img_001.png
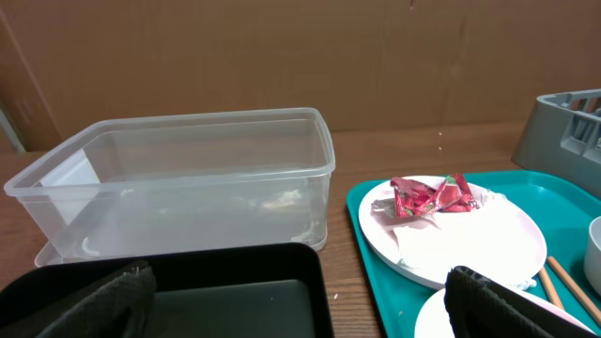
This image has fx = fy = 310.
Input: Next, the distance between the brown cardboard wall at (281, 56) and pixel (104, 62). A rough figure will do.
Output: about 31 cm
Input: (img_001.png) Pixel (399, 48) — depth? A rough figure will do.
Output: about 55 cm
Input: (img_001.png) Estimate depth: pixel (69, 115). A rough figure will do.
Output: about 58 cm
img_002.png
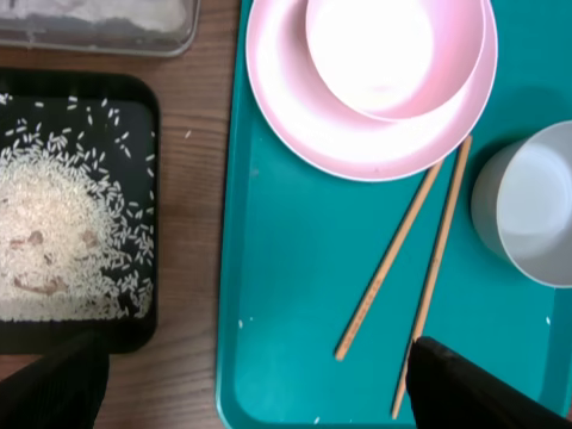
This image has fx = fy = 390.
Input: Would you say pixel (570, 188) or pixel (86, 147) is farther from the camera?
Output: pixel (570, 188)
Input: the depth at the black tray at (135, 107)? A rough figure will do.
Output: about 28 cm
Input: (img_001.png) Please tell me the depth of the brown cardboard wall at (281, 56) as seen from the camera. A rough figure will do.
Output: about 54 cm
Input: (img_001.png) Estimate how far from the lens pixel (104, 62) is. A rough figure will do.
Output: about 53 cm
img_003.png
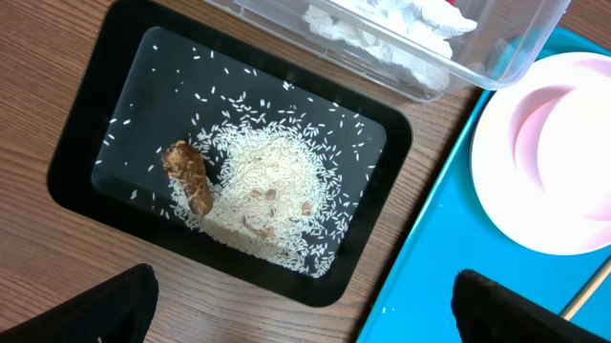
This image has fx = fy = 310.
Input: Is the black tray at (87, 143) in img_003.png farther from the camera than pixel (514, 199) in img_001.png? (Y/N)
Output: N
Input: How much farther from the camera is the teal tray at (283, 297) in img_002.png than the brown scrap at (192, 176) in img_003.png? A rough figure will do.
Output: 4 cm
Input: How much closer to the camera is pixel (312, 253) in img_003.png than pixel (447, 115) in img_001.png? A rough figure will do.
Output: 31 cm
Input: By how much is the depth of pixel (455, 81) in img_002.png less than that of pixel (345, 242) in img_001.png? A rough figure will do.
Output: 7 cm
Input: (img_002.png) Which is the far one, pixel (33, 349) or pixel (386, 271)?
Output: pixel (386, 271)
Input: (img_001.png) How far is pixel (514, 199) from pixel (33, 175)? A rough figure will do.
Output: about 56 cm
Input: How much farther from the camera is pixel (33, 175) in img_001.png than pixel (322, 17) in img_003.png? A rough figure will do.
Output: 5 cm
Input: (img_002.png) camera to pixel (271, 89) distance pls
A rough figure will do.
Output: about 28 cm
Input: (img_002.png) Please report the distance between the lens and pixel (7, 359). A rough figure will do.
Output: about 28 cm
